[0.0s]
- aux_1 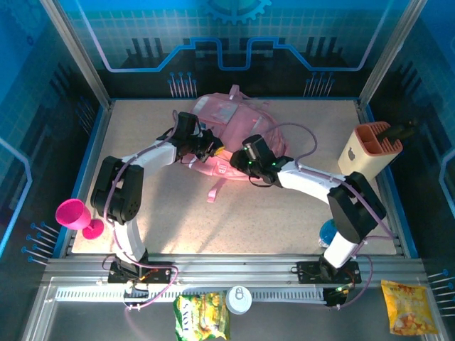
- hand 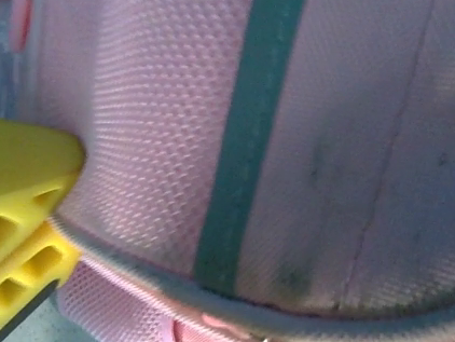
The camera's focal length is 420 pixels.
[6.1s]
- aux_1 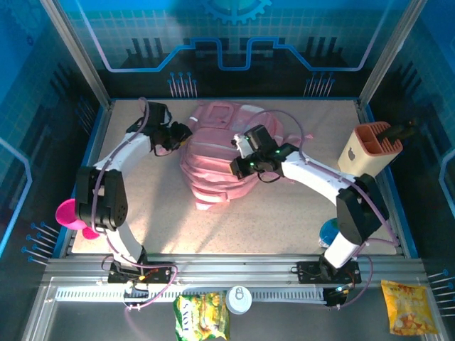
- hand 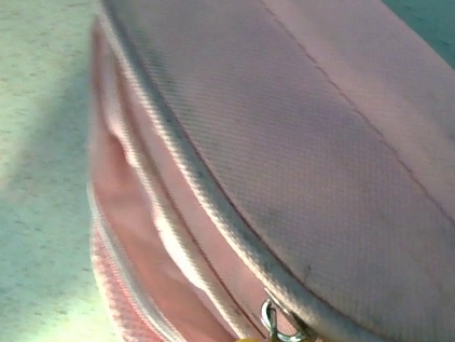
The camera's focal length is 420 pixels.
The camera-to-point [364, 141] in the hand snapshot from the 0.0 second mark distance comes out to 7.3 centimeters.
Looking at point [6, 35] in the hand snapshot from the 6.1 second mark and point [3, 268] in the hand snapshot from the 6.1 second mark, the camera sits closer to point [3, 268] in the hand snapshot from the 6.1 second mark.
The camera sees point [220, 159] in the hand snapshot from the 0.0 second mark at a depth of 8.4 centimeters.
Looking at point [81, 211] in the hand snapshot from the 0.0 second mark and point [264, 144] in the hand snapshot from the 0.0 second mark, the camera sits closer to point [264, 144] in the hand snapshot from the 0.0 second mark.
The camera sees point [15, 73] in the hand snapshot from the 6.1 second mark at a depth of 38.3 centimeters.
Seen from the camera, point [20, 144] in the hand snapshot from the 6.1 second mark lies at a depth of 35.9 centimeters.
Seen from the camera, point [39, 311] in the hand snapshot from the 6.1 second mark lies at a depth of 30.9 centimeters.
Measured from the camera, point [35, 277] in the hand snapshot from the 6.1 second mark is 31.8 centimeters away.
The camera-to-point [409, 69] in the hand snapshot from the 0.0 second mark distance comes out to 7.0 centimeters.
